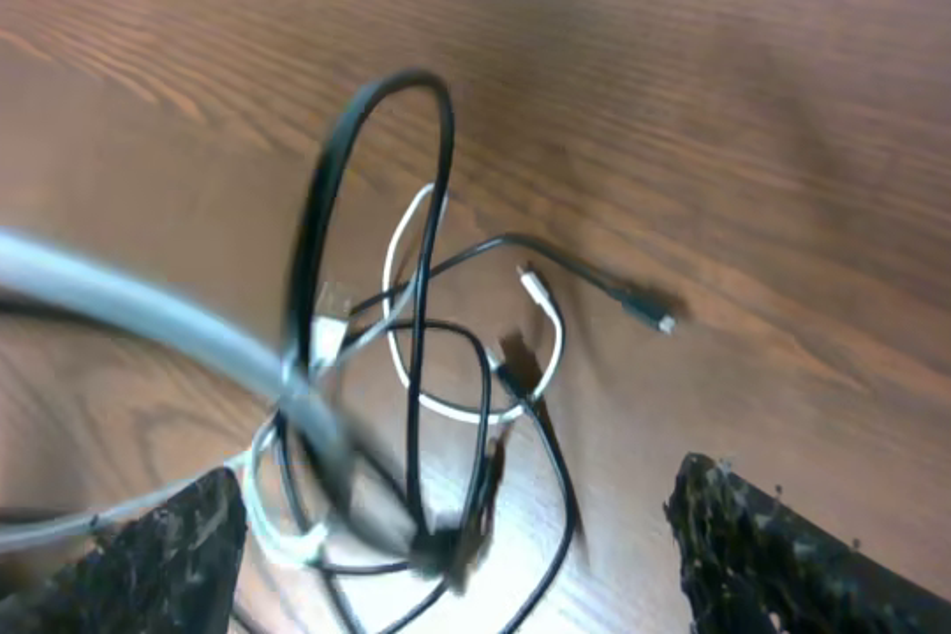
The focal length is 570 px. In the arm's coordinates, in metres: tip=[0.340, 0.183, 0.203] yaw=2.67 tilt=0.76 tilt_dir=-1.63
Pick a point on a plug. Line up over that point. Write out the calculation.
Plug: pixel (647, 317)
Going straight down, the gripper lands at: (596, 486)
Offset right in the picture ≈ 0.031 m
Offset up in the picture ≈ 0.083 m
Picture right, in the arm's axes = (cos(yaw), sin(yaw)) = (cos(2.67), sin(2.67)) = (-0.891, 0.454)
Picture up, in the arm's axes = (-sin(yaw), cos(yaw)) = (-0.454, -0.891)
Move = offset right · picture right + offset up · picture up = 0.031 · (-0.891, 0.454) + 0.083 · (-0.454, -0.891) = (-0.065, -0.060) m
Goal = tip + move = (0.340, 0.183) + (-0.065, -0.060) = (0.275, 0.123) m
Length of the move = √((-0.065)² + (-0.060)²) = 0.088 m
Lined up to begin with (within 0.02 m)? 0.088 ≥ 0.02, so no
